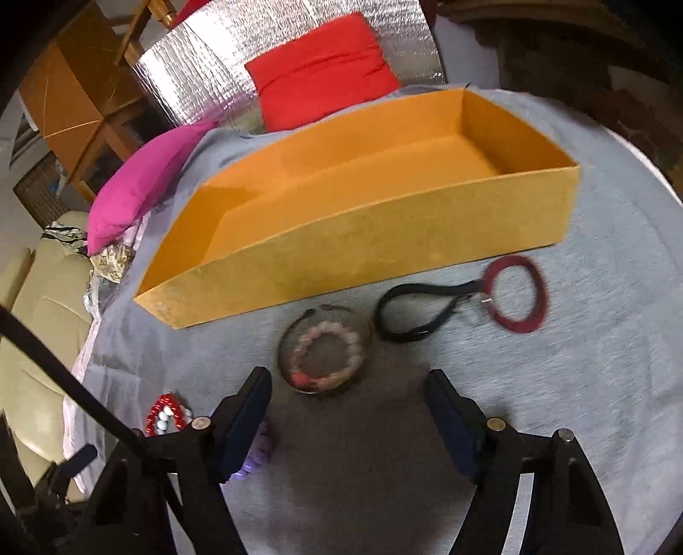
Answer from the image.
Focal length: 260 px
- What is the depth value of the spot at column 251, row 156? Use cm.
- Around 27.8 cm
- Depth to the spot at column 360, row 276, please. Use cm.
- Around 16.7 cm
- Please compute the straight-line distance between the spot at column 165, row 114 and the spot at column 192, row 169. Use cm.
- Around 55.9 cm
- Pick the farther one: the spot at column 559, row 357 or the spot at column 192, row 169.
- The spot at column 192, row 169
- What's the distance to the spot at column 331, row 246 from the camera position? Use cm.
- Around 14.6 cm
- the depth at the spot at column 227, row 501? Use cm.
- Around 12.4 cm
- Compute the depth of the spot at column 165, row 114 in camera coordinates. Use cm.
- Around 63.9 cm
